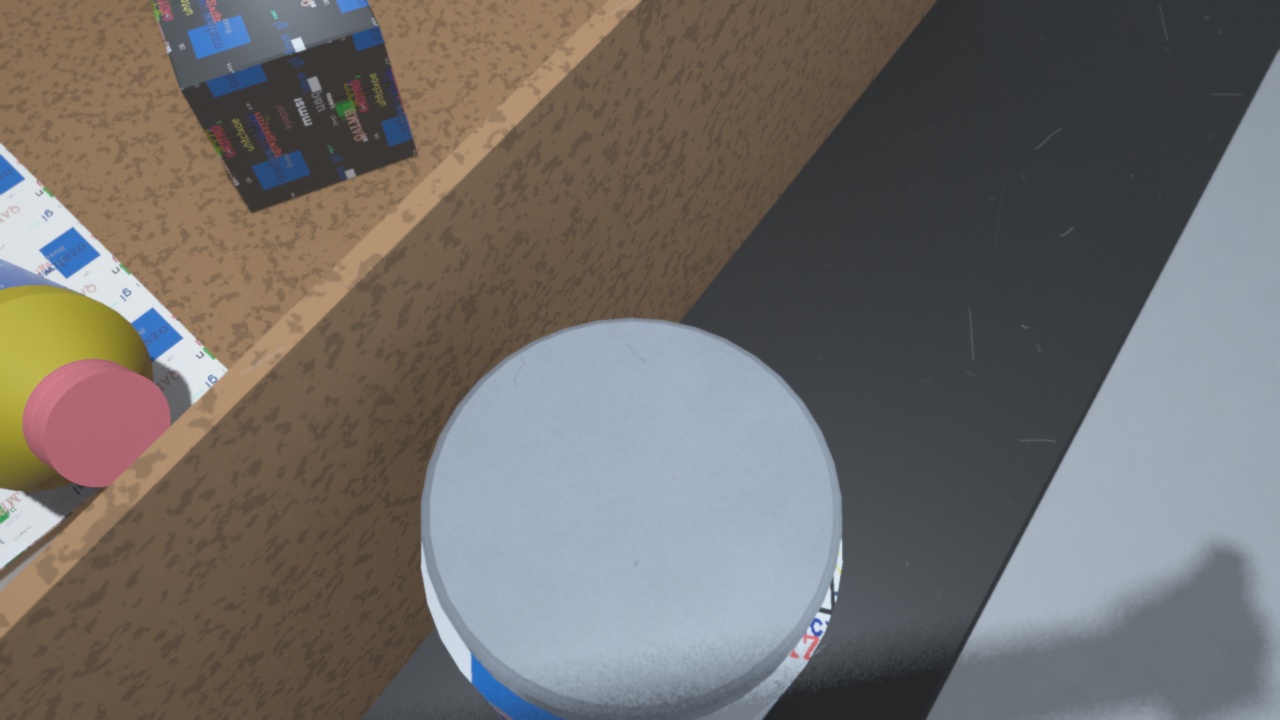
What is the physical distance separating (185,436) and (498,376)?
58 millimetres

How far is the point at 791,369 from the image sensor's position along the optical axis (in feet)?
1.16

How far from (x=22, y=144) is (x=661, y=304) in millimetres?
277

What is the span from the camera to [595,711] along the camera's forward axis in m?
0.16

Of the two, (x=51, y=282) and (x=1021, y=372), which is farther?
(x=1021, y=372)

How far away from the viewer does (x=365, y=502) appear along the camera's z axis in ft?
0.72

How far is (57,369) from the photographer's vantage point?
24.0 cm

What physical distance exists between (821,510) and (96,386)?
0.18 metres

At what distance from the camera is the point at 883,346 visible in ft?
1.18

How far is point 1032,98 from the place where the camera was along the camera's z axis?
16.39 inches

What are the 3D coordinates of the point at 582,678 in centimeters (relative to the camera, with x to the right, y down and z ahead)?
(-1.0, 5.4, 16.4)

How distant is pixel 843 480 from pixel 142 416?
0.710 feet

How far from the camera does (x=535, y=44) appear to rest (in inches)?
16.75

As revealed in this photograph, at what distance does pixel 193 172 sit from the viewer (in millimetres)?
391

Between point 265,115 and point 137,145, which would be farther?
point 137,145

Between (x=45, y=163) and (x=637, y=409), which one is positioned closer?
(x=637, y=409)

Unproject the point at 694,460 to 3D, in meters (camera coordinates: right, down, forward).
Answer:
(0.010, 0.019, 0.183)
